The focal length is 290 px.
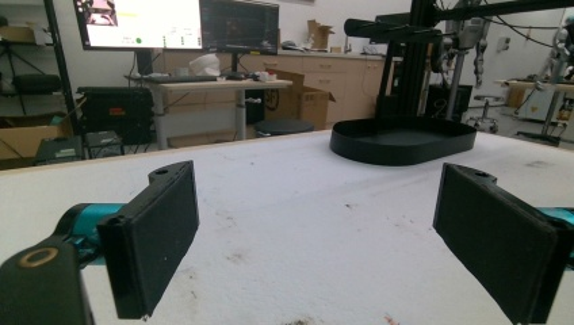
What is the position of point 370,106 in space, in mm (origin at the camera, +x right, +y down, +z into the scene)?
(830, -546, 2873)

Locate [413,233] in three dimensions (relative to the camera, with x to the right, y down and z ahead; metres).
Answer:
(0.111, 0.062, 0.253)

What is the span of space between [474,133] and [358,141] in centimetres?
22.8

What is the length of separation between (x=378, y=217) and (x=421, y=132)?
39.4 cm

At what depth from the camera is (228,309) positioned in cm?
15.9

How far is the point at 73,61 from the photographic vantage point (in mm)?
2114

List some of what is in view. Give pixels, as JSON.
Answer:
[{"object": "tray", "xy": [404, 138]}]

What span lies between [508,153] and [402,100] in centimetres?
27.1

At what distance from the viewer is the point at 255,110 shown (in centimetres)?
211.1

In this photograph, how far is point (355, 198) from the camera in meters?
0.315

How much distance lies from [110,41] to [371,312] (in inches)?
60.72

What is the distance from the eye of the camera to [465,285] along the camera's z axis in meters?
0.191

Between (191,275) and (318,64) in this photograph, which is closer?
(191,275)

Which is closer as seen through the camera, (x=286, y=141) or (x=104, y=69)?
(x=286, y=141)

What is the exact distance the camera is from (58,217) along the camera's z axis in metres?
0.250

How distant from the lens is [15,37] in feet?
6.589

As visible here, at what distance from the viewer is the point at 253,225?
0.824ft

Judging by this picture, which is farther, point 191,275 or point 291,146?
point 291,146
